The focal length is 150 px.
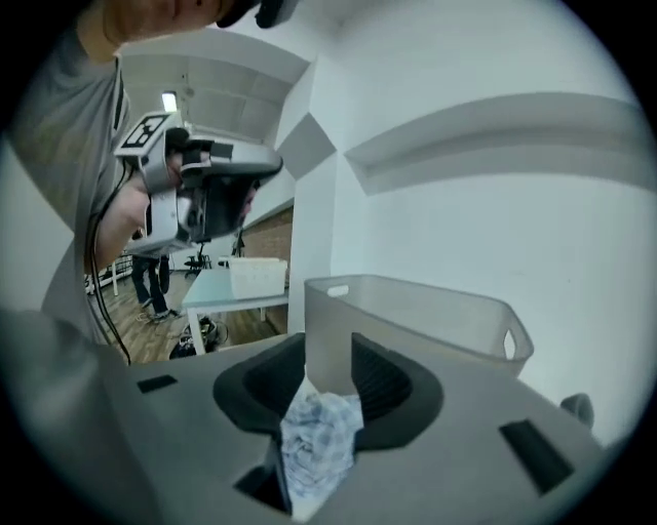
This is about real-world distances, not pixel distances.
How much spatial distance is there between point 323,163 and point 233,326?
1865 mm

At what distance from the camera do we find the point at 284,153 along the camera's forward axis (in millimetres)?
719

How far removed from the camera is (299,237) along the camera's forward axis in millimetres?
810

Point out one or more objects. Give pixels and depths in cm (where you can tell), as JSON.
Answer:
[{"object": "cloth", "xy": [320, 440]}, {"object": "white basket", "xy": [246, 276], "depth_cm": 80.7}]

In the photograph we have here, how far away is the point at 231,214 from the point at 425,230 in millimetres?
550

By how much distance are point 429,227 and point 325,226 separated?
387 mm

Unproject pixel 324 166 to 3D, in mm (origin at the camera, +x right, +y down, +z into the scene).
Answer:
(-20, -415, 631)

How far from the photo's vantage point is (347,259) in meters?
0.635

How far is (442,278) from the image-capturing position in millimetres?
437

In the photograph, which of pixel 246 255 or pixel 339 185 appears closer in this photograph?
pixel 339 185

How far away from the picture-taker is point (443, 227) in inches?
16.98

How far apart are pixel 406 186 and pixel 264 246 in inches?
75.78

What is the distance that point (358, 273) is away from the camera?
682mm

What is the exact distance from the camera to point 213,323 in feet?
4.733

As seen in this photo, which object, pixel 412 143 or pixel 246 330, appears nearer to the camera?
pixel 412 143

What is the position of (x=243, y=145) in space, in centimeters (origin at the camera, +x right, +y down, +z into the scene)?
(-8.8, -11.9, 12.7)

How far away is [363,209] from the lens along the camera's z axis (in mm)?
674

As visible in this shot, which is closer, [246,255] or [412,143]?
[412,143]
